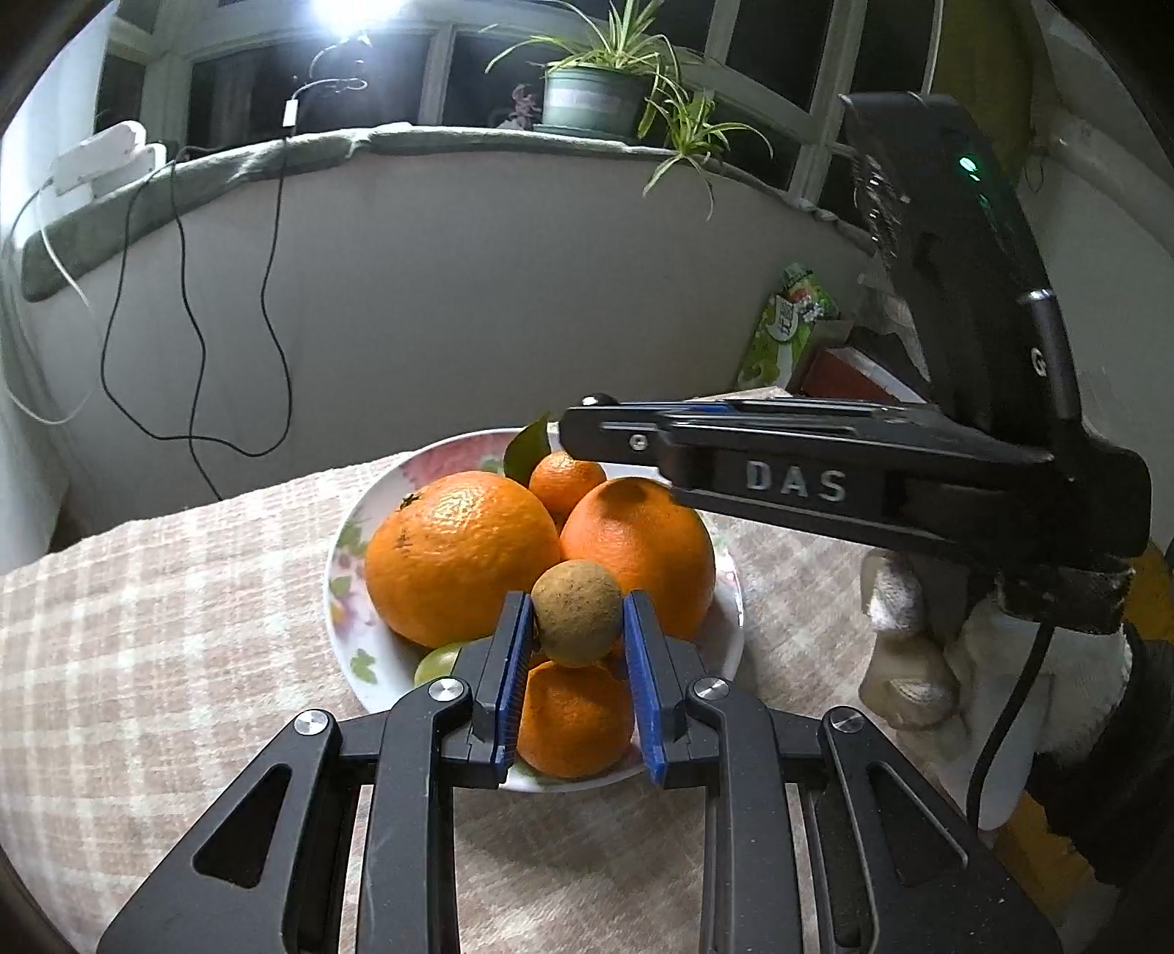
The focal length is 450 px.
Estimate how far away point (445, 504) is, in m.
0.146
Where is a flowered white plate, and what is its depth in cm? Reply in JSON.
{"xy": [345, 544], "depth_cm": 17.1}
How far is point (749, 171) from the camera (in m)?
1.386
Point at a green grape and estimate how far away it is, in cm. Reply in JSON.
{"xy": [439, 660], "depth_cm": 12.9}
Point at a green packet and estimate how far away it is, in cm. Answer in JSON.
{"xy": [784, 323], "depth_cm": 75.1}
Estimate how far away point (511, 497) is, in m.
0.154
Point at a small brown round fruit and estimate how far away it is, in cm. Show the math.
Pixel: (577, 612)
Edges: (569, 560), (591, 666)
Span in the image = √((591 - 569)² + (666 - 560)²) = 108 px
True span ≈ 3.0 cm
Depth = focal length × true span / span in the image = 450 × 3.0 / 108 = 12.5 cm
